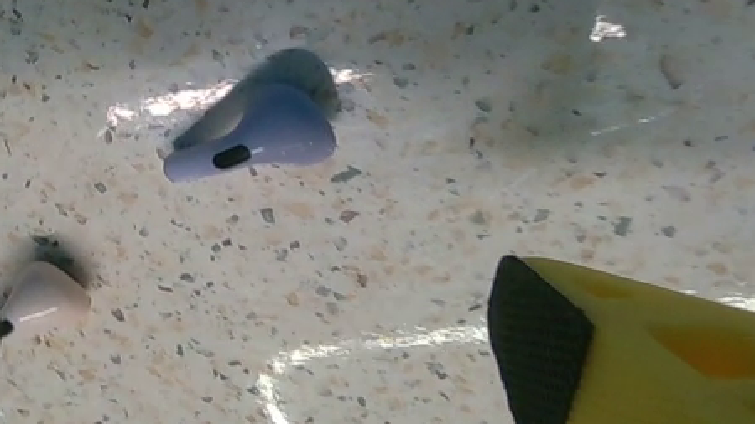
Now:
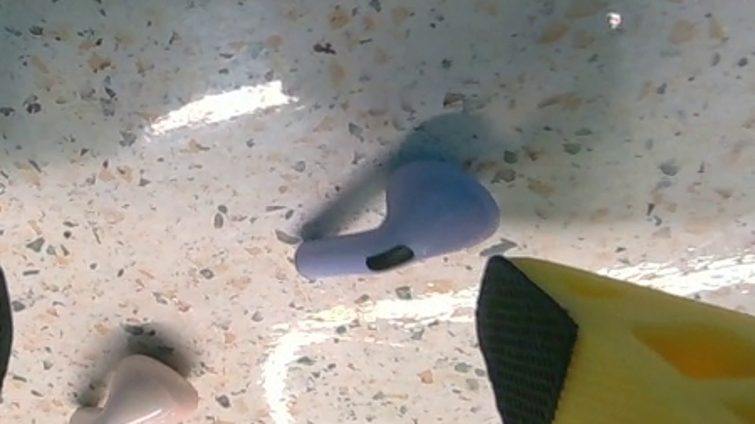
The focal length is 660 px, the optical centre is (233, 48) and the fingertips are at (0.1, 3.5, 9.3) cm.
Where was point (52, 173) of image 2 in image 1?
out of view
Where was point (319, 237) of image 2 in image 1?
[185, 146]
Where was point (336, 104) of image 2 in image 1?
[201, 32]
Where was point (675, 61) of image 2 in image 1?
[479, 5]
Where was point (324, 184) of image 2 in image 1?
[193, 105]
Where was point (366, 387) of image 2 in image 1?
[240, 307]
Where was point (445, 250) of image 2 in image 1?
[298, 171]
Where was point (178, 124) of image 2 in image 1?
[73, 45]
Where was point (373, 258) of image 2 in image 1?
[219, 156]
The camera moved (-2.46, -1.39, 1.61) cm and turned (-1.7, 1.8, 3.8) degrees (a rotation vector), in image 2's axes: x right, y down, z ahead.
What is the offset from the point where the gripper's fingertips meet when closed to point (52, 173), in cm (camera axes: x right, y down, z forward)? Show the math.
Match in image 1: out of view, so can't triangulate
Estimated depth: about 11.0 cm
Right of the camera = (x - centre x) * depth / focal length = (52 - 233) * 11.0 / 660 = -3.0 cm
Down from the camera = (y - centre y) * depth / focal length = (173 - 48) * 11.0 / 660 = 2.1 cm
From the fingertips = (right, down, depth) - fingertips = (-3.0, 2.1, 11.0) - (0.1, 3.5, 9.3) = (-3.1, -1.4, 1.7) cm
Between the fingers? no
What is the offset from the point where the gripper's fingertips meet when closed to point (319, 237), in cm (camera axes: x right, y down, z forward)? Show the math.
Match in image 1: (185, 146)
Lens distortion: small
With the camera's turn undone = (185, 146) rotated by (1.7, -1.8, -3.8) degrees = (170, 130)
Parallax in x = 170 - 319 = -149 px
Pixels from centre = 170 - 233 = -63 px
Depth = (focal length * move right - pixels from centre * move ahead) / parallax = (660 * (-2.46) - (-63) * 1.61) / (-149) = (-1623.6 - (-101.43)) / (-149) = -1522.17 / (-149) = 10.2 cm
Right of the camera = (x - centre x) * depth / focal length = (319 - 233) * 10.2 / 660 = 1.3 cm
Down from the camera = (y - centre y) * depth / focal length = (237 - 48) * 10.2 / 660 = 2.9 cm
From the fingertips = (right, down, depth) - fingertips = (1.3, 2.9, 10.2) - (0.1, 3.5, 9.3) = (1.2, -0.6, 0.9) cm
Between the fingers? maybe
